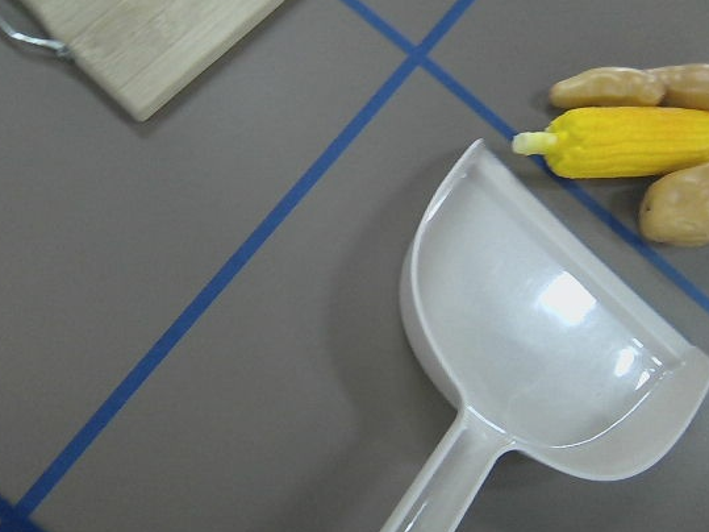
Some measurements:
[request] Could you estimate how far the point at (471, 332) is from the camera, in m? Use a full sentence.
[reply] The camera sees the point at (471, 332) at a depth of 0.425 meters.
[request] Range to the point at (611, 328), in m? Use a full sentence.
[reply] From the viewpoint of this photo, the point at (611, 328) is 0.447 meters away.
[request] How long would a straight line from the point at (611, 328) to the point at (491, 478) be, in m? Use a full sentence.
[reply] A straight line from the point at (611, 328) to the point at (491, 478) would be 0.141 meters long.
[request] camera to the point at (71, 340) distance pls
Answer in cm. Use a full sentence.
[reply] Relative to the camera, the point at (71, 340) sits at a depth of 37.0 centimeters.
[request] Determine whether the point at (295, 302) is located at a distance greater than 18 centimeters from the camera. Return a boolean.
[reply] True
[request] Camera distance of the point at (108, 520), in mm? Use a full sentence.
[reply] The point at (108, 520) appears at a camera distance of 353 millimeters.
